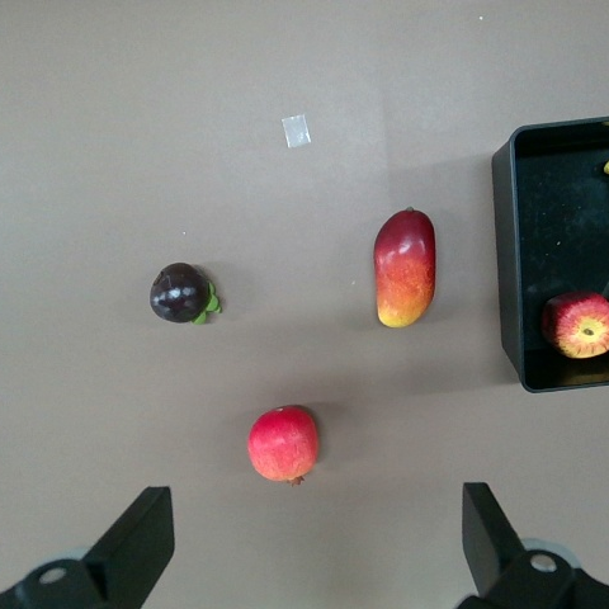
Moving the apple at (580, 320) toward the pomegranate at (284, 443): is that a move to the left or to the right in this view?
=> left
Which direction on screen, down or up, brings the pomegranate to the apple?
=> up
